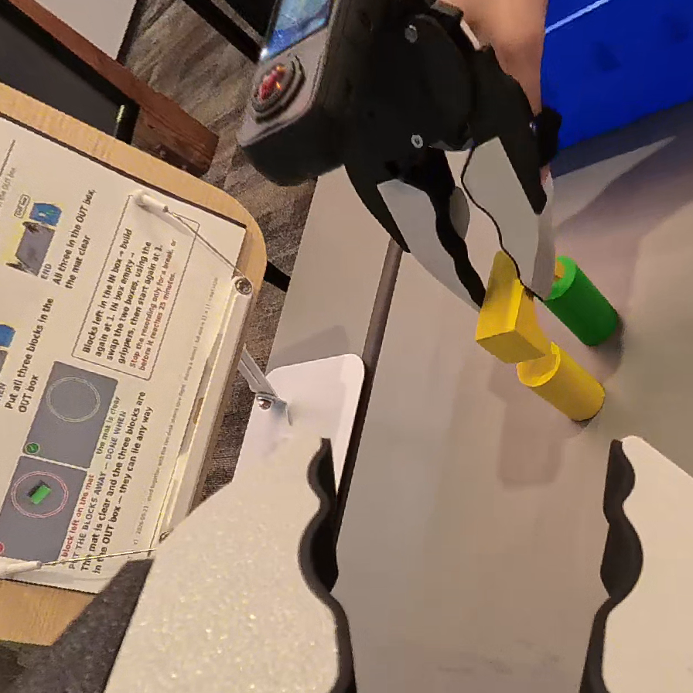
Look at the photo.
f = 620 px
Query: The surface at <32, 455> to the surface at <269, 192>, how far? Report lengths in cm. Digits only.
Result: 237.8
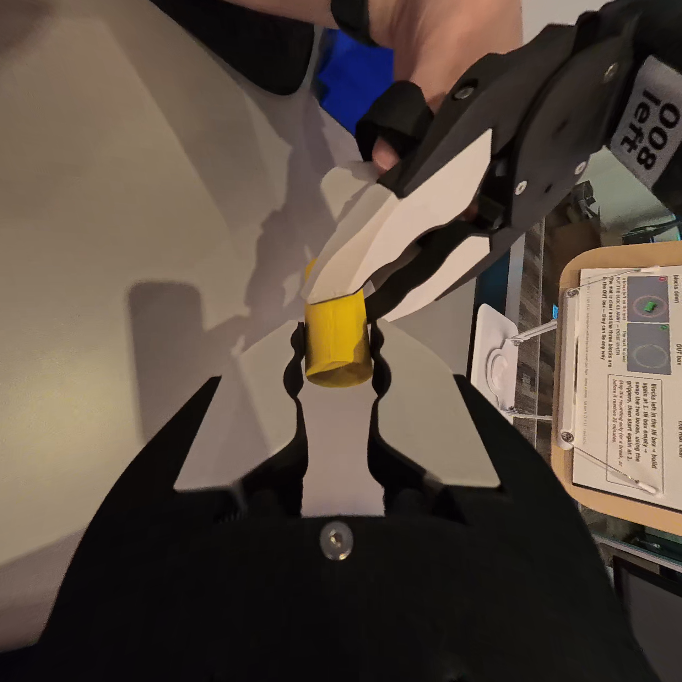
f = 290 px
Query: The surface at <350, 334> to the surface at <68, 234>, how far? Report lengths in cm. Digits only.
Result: 21.1
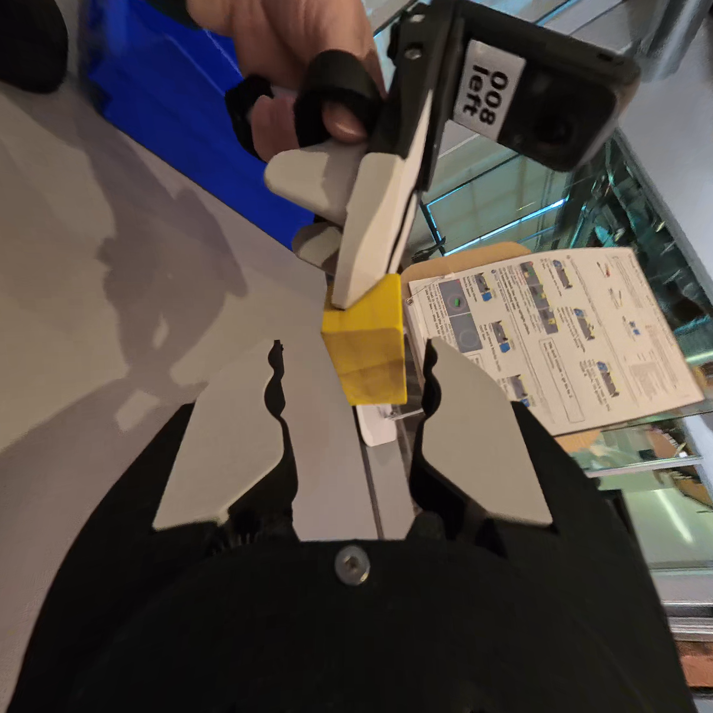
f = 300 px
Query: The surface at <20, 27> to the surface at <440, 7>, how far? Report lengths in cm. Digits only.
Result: 29.5
